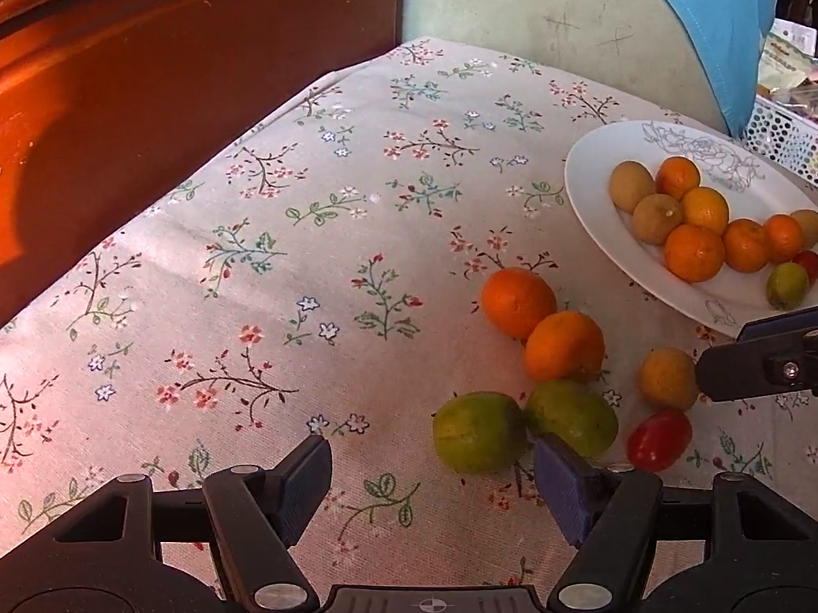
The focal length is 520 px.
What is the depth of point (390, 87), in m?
0.368
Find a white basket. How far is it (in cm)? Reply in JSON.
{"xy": [780, 136], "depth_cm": 100.2}
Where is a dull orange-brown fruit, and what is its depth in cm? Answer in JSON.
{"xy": [695, 252], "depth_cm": 23.4}
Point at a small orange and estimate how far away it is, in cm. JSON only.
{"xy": [567, 343], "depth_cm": 19.3}
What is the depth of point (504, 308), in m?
0.211
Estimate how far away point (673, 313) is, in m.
0.242
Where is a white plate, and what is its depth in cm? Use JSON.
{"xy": [725, 302], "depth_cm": 24.0}
